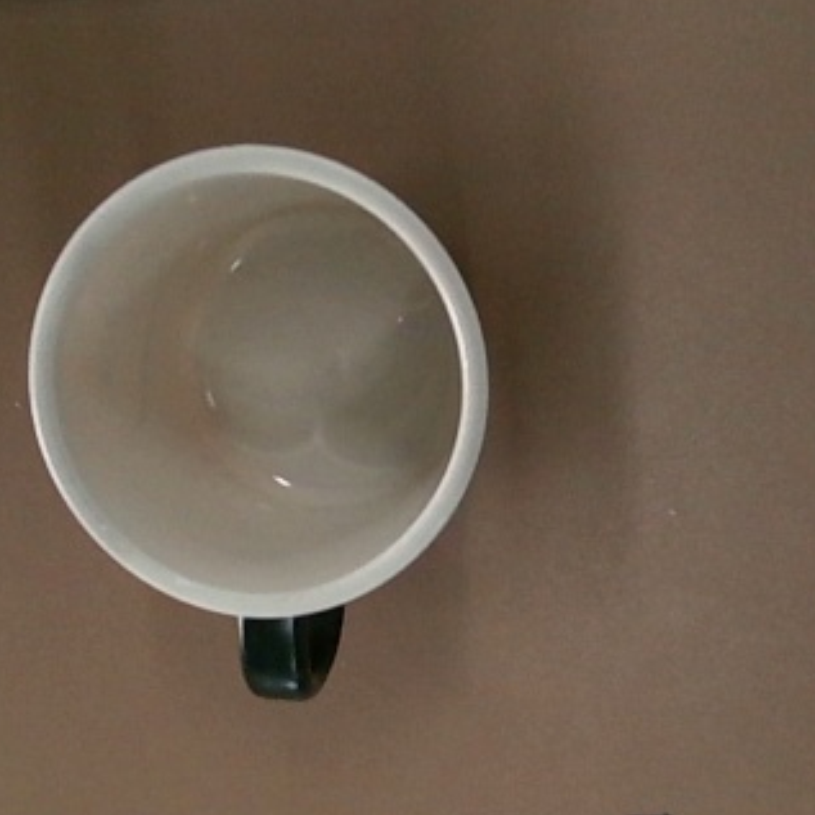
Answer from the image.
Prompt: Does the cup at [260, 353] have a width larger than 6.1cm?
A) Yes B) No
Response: A

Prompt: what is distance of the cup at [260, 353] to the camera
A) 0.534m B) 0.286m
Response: B

